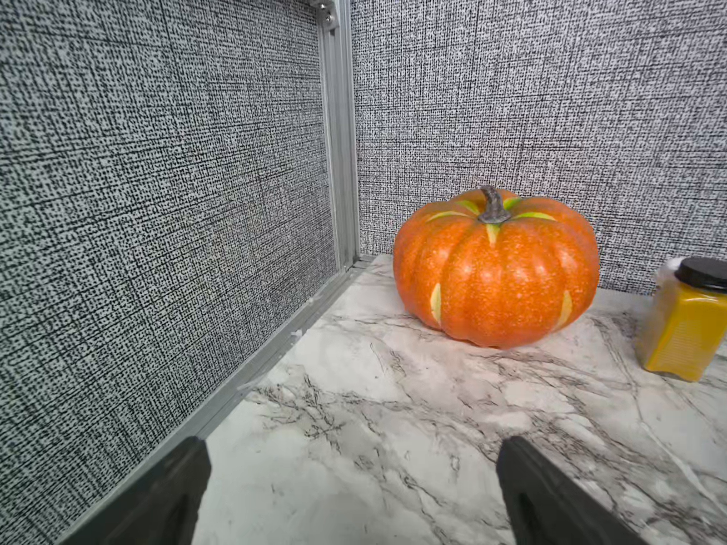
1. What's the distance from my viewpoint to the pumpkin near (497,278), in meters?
About 0.291 meters.
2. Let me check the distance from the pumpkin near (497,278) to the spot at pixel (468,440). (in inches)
Around 5.3 inches, point to point.
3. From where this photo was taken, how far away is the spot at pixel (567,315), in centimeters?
It's roughly 30.3 centimeters from the lens.
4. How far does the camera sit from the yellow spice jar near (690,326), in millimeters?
287 millimeters from the camera.
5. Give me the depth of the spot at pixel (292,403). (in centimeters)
28.8 centimeters.
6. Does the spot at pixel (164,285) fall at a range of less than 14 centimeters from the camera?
No.
